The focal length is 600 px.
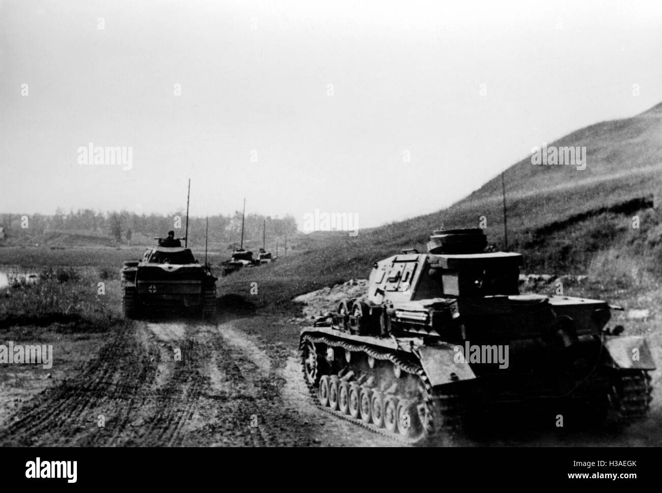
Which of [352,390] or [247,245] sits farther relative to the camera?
[247,245]

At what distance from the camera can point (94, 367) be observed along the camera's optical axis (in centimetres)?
1142

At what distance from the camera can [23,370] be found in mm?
10664

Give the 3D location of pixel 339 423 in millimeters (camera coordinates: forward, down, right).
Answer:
(8938, 2651, 133)

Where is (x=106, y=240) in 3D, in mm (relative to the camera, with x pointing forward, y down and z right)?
(20359, -217, -7634)

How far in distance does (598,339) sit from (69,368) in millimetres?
9147

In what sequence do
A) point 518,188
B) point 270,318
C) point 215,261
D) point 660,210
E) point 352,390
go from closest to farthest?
point 352,390
point 660,210
point 270,318
point 518,188
point 215,261

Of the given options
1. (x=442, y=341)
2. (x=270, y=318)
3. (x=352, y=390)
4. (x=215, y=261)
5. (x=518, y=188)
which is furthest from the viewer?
(x=215, y=261)

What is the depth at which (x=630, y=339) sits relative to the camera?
25.8 feet

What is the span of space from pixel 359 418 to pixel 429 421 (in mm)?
2198

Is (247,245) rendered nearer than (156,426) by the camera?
No

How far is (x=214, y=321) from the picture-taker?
18328 millimetres

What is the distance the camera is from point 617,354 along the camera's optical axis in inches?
307

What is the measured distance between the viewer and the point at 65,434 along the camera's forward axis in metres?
7.96

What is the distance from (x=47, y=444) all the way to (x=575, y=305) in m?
7.09

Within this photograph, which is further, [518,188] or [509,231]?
[518,188]

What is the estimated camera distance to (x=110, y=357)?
12.4m

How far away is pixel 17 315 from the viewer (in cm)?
1377

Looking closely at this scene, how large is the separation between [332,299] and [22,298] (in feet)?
29.9

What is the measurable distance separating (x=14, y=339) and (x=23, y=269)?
1.84m

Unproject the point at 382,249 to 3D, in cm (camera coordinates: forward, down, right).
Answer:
(2281, 11, 197)

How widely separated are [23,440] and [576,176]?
21.1 m
